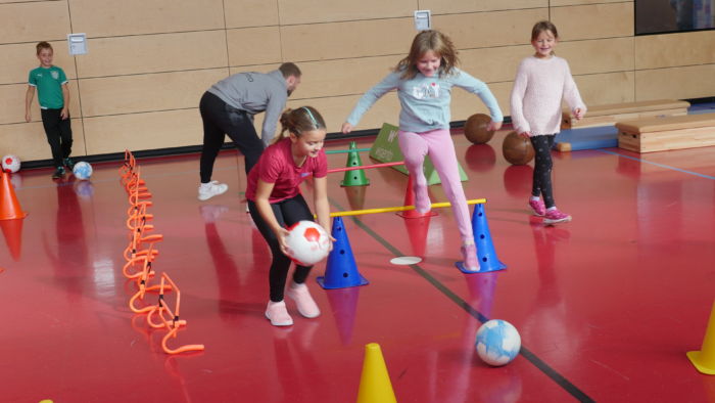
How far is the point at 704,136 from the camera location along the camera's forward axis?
884 centimetres

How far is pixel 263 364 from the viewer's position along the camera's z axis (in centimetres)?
355

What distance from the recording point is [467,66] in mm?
12180

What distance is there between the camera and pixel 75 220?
719cm

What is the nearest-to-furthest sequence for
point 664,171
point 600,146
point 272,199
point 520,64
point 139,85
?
point 272,199 < point 520,64 < point 664,171 < point 600,146 < point 139,85

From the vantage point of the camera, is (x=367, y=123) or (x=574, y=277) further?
(x=367, y=123)

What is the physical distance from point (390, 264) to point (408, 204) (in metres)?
1.54

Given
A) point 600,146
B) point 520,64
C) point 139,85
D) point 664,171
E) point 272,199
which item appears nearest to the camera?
point 272,199

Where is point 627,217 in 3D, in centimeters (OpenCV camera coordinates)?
(206, 12, 589)

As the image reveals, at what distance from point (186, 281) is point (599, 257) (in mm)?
2642

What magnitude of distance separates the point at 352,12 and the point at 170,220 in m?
5.95

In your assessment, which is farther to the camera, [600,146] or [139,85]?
[139,85]

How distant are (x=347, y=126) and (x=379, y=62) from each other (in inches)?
287

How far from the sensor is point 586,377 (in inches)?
125

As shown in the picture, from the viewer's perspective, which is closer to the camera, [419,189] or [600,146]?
[419,189]

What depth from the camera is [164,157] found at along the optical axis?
447 inches

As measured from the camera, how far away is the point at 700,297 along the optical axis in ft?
13.3

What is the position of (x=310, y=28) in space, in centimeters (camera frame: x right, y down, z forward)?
(-71, -261, 1166)

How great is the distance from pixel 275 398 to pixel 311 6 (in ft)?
30.3

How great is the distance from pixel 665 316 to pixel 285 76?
11.8 ft

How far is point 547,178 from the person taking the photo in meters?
5.91

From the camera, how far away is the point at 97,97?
1112 cm

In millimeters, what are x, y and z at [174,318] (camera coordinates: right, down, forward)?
(-945, 603, 3994)
